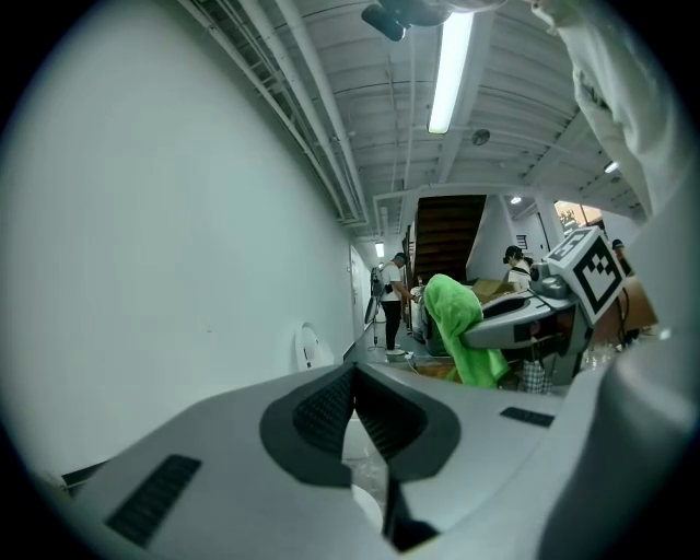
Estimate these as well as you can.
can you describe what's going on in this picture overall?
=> it's a wide fisheye view of an indoor space with a big plain wall on the left and pipes and long lights along the ceiling. a gripper with dark padded jaws fills the bottom, and another gripper on the right is holding something soft. a few people are in the background near a dark staircase.
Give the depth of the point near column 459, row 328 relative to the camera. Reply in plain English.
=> Estimated at 0.15 m.
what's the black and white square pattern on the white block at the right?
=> a fiducial marker, like an aruco tag
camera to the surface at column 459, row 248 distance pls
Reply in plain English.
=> Roughly 2.87 m.
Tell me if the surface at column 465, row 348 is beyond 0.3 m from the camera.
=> Nope.
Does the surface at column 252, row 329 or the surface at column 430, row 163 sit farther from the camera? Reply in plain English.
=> I think the surface at column 430, row 163.
